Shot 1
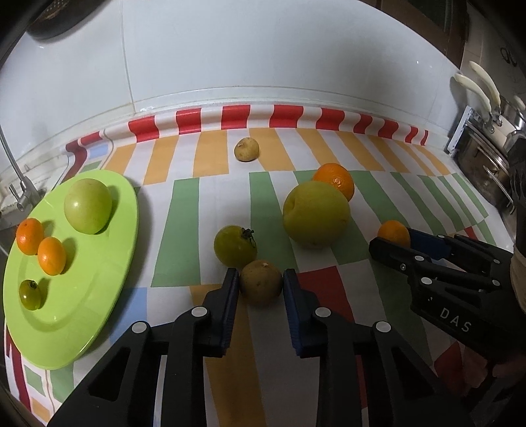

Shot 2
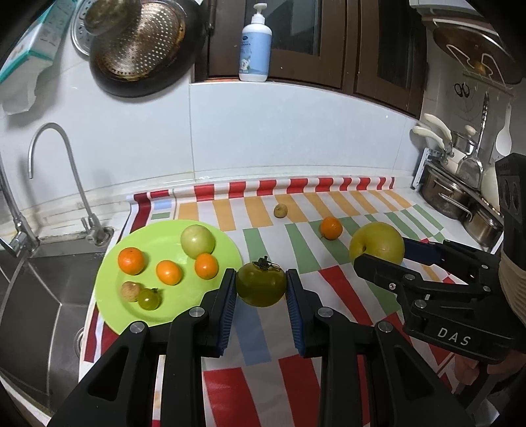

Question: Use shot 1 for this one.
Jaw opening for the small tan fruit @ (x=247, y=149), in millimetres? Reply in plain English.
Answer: It measures about 29 millimetres.

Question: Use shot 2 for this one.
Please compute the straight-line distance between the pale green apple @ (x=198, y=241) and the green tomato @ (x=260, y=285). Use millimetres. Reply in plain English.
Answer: The distance is about 182 millimetres.

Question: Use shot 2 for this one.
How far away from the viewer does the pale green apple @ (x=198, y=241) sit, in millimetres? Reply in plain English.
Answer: Around 264 millimetres.

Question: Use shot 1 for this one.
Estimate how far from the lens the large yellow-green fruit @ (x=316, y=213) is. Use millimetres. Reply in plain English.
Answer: Looks like 125 millimetres.

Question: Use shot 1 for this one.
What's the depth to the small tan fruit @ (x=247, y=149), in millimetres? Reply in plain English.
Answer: About 205 millimetres.

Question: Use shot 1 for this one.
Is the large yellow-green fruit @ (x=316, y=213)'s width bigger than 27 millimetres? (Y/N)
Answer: Y

